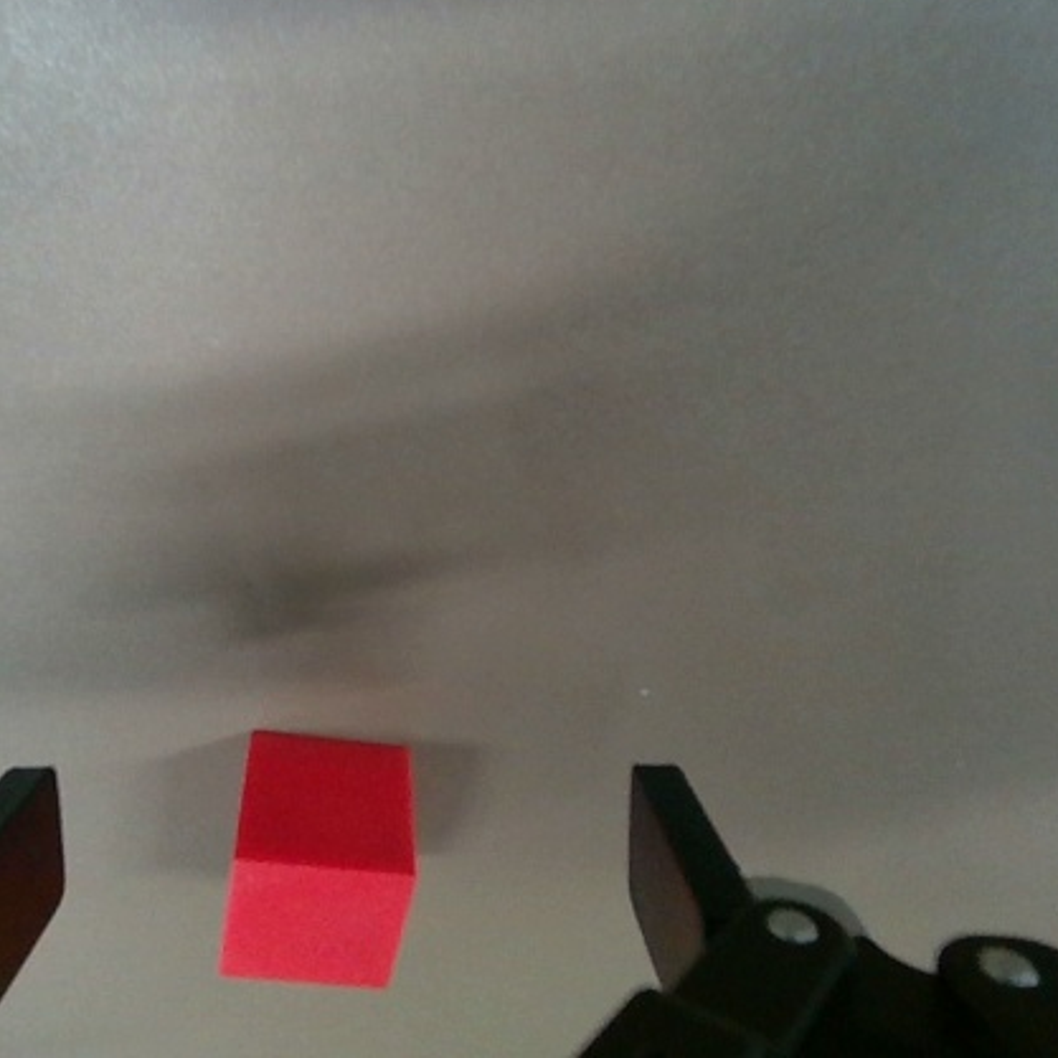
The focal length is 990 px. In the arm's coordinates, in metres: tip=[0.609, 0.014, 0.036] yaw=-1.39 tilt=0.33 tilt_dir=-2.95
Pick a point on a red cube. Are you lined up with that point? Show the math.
Red cube: at (326, 861)
Where the gripper would land: (356, 684)
Error right in the picture ~ -0.006 m
Error up in the picture ~ -0.020 m
Picture right, in the arm's axes = (cos(yaw), sin(yaw)) = (cos(-1.39), sin(-1.39)) = (0.180, -0.984)
Picture up, in the arm's axes = (-sin(yaw), cos(yaw)) = (0.984, 0.180)
Move = error right * picture right + error up * picture up = -0.006 * (0.180, -0.984) + (-0.020) * (0.984, 0.180) = (-0.021, 0.002) m
Target = tip + move = (0.609, 0.014) + (-0.021, 0.002) = (0.588, 0.016) m
Length of the move = sqrt((-0.021)**2 + 0.002**2) = 0.021 m
Lined up (within 0.02 m)? 0.021 >= 0.02, so no
